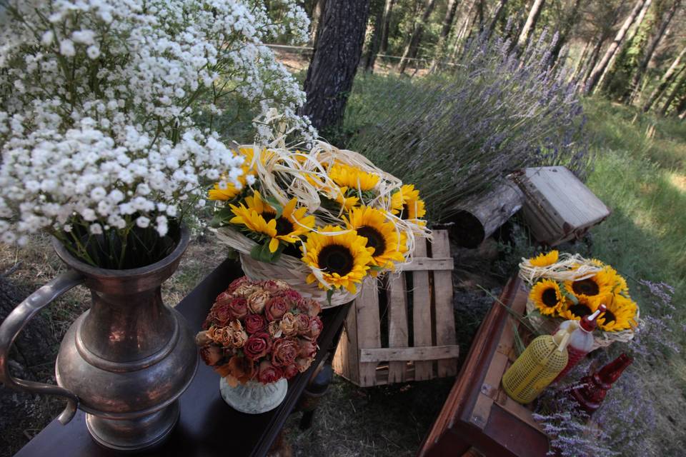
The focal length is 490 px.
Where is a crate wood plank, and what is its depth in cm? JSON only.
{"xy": [444, 303], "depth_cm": 154.1}
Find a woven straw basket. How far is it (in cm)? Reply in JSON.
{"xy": [281, 270], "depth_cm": 92.0}
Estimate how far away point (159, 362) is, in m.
0.706
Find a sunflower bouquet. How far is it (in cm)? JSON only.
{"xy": [316, 218], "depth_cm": 98.7}
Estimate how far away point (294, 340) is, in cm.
77.2
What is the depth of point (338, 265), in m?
0.908
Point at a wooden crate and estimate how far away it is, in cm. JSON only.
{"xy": [403, 323], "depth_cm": 149.7}
